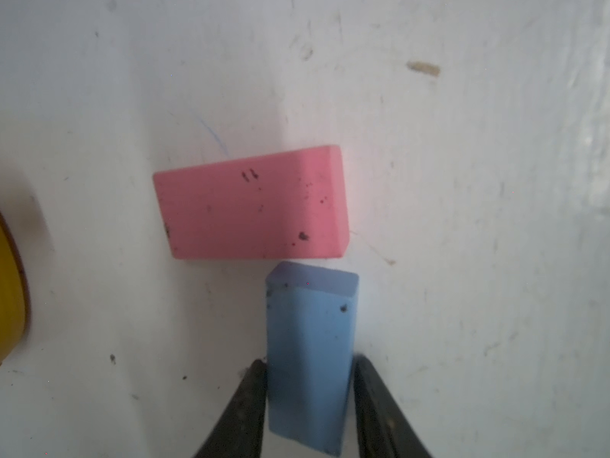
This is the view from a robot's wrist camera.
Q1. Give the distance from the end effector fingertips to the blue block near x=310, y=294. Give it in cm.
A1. 3.6cm

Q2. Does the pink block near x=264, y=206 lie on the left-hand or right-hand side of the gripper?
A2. left

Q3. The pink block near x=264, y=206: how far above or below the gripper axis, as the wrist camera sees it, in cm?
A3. 5.9cm up

